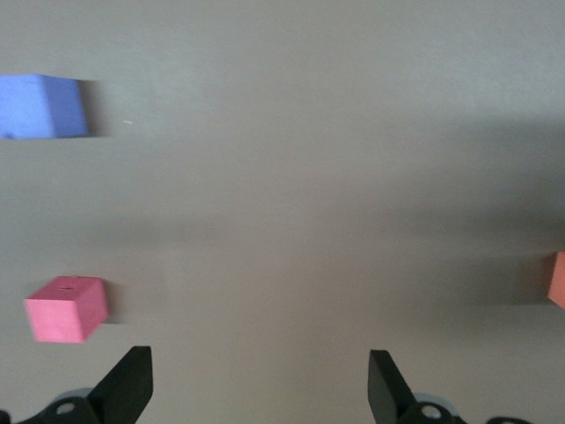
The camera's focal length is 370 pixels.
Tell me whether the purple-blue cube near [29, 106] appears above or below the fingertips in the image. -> Above
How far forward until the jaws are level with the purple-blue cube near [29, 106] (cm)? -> Around 20.4 centimeters
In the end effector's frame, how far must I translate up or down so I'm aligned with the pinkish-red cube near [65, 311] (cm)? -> 5.6 centimeters down
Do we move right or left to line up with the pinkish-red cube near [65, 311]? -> Left
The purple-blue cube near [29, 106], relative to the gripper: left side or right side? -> Left
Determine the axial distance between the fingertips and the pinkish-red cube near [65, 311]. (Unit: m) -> Around 0.260 meters
